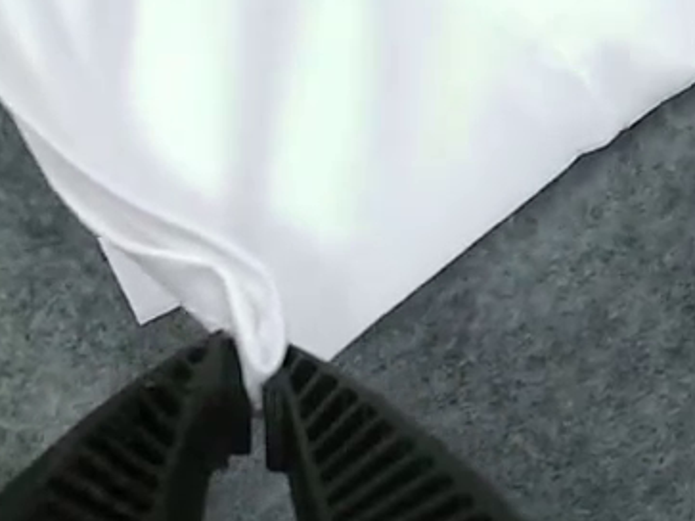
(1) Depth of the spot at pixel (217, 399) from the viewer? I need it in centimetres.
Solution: Approximately 11.8 centimetres.
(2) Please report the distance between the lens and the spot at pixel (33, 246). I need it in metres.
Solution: It's about 0.176 metres away.
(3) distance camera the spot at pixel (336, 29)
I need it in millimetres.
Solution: The camera is 170 millimetres from the spot at pixel (336, 29).
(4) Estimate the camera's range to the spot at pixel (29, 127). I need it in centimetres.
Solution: Roughly 15.4 centimetres.
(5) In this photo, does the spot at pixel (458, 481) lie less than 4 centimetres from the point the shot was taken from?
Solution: Nope.
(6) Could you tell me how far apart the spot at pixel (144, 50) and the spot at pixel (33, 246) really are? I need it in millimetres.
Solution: Roughly 47 millimetres.
